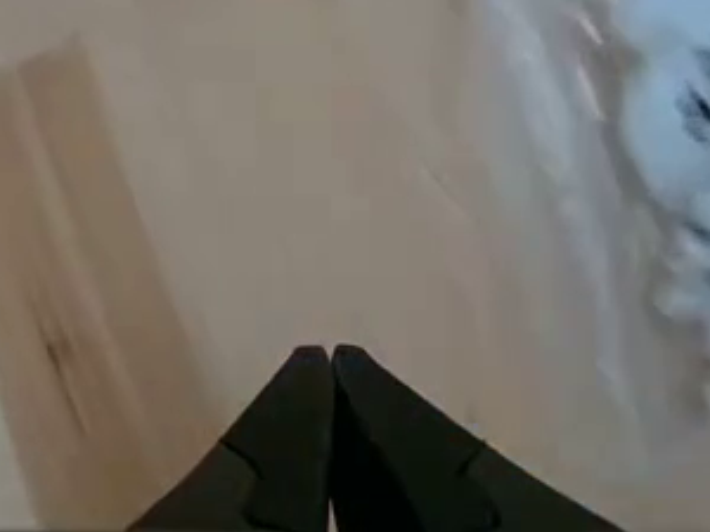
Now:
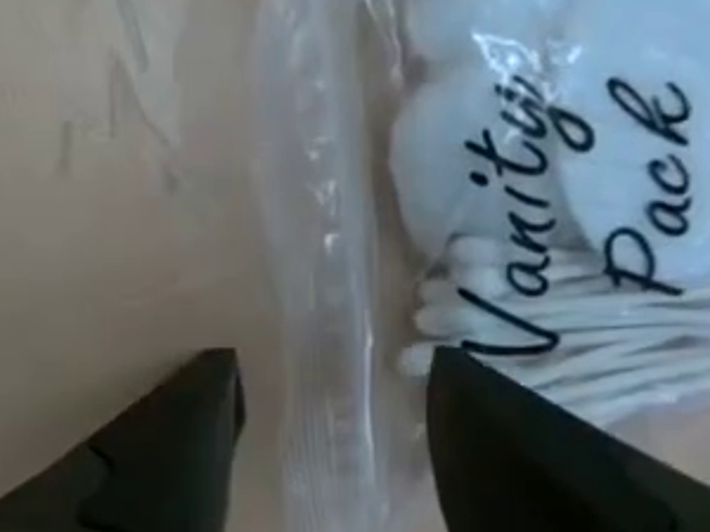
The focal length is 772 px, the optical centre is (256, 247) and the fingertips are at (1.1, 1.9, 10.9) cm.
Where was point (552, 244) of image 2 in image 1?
out of view
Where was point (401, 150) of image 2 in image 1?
[629, 125]
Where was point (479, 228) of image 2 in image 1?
out of view
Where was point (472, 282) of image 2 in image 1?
out of view
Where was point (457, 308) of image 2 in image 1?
[705, 253]
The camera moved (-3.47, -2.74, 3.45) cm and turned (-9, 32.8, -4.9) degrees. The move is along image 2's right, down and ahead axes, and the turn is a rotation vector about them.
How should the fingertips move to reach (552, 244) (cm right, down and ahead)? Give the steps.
Same point in image 1: out of view, so can't triangulate
Estimated depth: about 10.5 cm
Right of the camera = (x - centre x) * depth / focal length = (552 - 256) * 10.5 / 772 = 4.0 cm
Down from the camera = (y - centre y) * depth / focal length = (244 - 247) * 10.5 / 772 = 0.0 cm
From the fingertips = (right, down, depth) - fingertips = (4.0, 0.0, 10.5) - (1.1, 1.9, 10.9) = (2.9, -1.9, -0.4) cm
Would closing now pinch that exact spot? no
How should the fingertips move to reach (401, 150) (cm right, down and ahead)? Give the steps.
Same point in image 1: (629, 125)
Lens distortion: small
Corrected for the turn = (629, 125) rotated by (9, -32.8, 4.9) degrees = (178, 24)
Disparity in x = 178 - 401 = -223 px
Pixels from centre = 178 - 256 = -78 px
Depth = (focal length * move right - pixels from centre * move ahead) / disparity = (772 * (-3.47) - (-78) * 3.45) / (-223) = (-2678.84 - (-269.1)) / (-223) = -2409.74 / (-223) = 10.8 cm
Right of the camera = (x - centre x) * depth / focal length = (401 - 256) * 10.8 / 772 = 2.0 cm
Down from the camera = (y - centre y) * depth / focal length = (150 - 247) * 10.8 / 772 = -1.4 cm
From the fingertips = (right, down, depth) - fingertips = (2.0, -1.4, 10.8) - (1.1, 1.9, 10.9) = (0.9, -3.3, -0.1) cm
Would closing now pinch that exact spot? no
